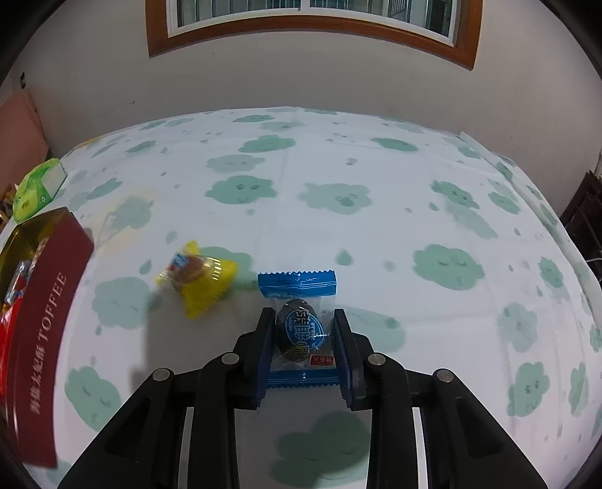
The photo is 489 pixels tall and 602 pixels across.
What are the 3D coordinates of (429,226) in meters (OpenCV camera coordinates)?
(0.114, -0.026, 0.183)

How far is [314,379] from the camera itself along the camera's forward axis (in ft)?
0.33

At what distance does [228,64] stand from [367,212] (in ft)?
3.46

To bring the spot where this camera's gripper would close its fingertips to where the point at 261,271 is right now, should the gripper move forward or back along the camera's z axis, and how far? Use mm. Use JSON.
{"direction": "forward", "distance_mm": 21}

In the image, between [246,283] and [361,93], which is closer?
[246,283]

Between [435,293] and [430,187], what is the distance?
142mm

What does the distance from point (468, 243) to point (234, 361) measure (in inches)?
8.24

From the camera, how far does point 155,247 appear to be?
0.525 feet

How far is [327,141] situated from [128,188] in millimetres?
258

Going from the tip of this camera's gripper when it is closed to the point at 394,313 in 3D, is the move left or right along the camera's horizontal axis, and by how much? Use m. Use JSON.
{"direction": "right", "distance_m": 0.057}

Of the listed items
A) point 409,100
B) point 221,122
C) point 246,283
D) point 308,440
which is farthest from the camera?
point 409,100

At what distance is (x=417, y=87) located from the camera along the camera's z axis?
0.73m

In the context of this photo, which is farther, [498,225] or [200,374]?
[498,225]

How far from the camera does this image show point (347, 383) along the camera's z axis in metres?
0.07

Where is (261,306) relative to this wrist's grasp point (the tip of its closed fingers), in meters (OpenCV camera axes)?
(-0.025, -0.006, 0.006)

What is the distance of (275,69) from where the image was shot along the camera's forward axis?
2.493ft

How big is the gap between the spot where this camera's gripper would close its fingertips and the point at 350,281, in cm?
4.0

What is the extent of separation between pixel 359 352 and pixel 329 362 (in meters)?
0.03

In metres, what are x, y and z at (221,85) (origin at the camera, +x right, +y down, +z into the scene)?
(-0.371, -0.783, 0.817)

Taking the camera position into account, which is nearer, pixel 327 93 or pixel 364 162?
pixel 364 162

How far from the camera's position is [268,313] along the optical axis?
0.341ft

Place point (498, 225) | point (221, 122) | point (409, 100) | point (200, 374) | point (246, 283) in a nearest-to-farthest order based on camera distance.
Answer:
point (200, 374) < point (246, 283) < point (498, 225) < point (221, 122) < point (409, 100)

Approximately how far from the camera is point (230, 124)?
0.32 m

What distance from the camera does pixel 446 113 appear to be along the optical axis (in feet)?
2.56

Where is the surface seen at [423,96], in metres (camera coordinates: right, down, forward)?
(0.546, -0.710, 0.751)

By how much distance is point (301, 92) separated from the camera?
2.745 ft

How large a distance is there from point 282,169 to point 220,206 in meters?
0.08
